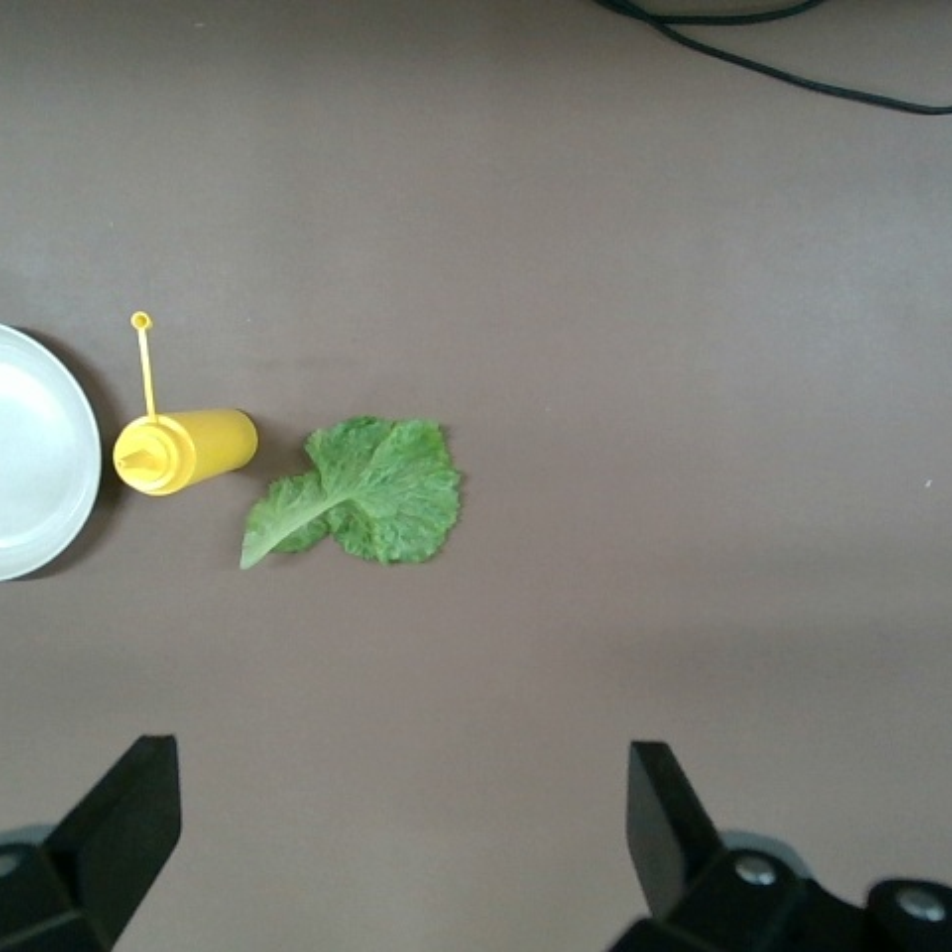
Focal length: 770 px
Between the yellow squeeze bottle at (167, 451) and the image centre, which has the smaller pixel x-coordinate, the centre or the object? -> the object
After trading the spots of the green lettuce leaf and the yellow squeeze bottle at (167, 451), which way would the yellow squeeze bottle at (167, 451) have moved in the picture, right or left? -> right
